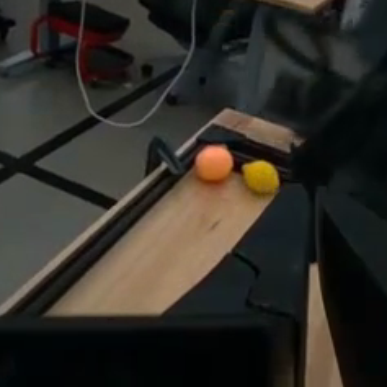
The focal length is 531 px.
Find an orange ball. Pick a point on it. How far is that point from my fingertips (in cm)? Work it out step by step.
Where the fingertips would meet: pixel (313, 217), depth ≈ 11.0 cm
Orange ball: pixel (214, 163), depth ≈ 73.6 cm
Forward = object depth − fingertip depth = 73.6 − 11.0 = 62.6 cm
Right of the fingertips ≈ -7.9 cm
Down from the fingertips ≈ 3.4 cm
Distance = √(forward² + right² + down²) = √(62.6² + (-7.9)² + 3.4²) = 63.2 cm
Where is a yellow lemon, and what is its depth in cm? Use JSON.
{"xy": [260, 176], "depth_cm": 74.9}
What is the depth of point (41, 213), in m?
1.86
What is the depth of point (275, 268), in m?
0.07
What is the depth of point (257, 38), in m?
2.63
